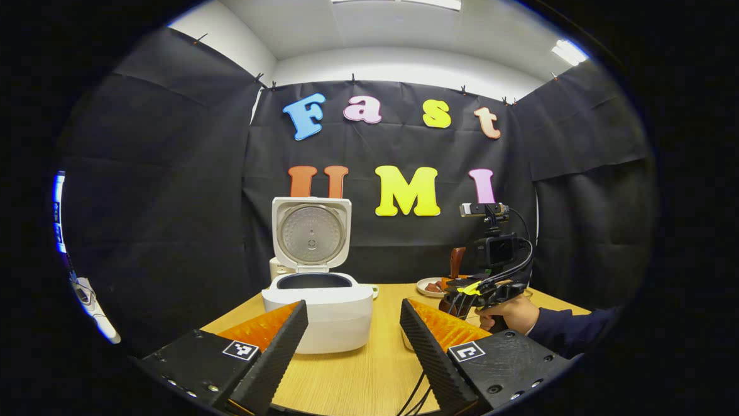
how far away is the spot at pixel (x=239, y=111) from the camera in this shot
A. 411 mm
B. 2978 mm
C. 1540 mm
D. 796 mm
D.
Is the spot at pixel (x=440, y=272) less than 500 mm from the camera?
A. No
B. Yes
A.
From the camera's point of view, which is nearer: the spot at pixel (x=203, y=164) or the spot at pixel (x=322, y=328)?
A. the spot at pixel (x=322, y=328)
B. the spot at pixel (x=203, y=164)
A.
